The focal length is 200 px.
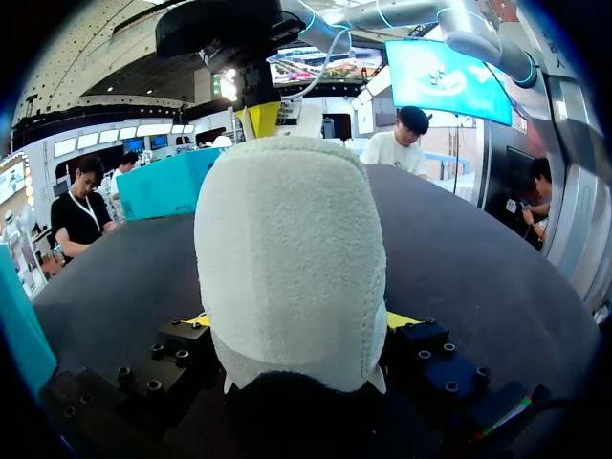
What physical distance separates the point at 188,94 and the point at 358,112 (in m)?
5.871

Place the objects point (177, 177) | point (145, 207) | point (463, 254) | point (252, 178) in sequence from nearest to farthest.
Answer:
point (252, 178)
point (463, 254)
point (177, 177)
point (145, 207)

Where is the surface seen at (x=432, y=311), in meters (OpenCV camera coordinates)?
(0.106, 0.063, 0.134)

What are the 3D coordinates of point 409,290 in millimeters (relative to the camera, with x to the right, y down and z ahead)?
(95, 51, 161)

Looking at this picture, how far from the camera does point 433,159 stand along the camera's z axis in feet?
5.964

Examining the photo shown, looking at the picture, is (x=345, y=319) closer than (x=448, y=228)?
Yes

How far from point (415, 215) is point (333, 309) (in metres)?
0.330

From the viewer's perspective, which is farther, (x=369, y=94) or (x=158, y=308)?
(x=369, y=94)

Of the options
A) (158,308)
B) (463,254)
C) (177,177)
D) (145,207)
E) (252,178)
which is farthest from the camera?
(145,207)

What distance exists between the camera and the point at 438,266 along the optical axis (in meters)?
0.185

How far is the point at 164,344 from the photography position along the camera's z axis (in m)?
0.062

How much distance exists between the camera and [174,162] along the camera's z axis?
35.1 centimetres

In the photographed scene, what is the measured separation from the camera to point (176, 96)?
480.5 cm

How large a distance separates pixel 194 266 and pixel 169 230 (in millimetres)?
173

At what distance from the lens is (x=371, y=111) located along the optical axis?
16.558 feet

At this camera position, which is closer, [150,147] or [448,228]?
[448,228]

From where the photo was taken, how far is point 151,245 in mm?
275

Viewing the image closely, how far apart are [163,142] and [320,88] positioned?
5748 millimetres

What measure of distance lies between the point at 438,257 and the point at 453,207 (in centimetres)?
24.1

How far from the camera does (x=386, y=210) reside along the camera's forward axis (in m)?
0.342

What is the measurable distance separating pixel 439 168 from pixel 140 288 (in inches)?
127.22

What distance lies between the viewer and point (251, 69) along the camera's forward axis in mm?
131

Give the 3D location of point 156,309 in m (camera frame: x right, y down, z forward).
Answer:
(-0.144, 0.073, 0.148)
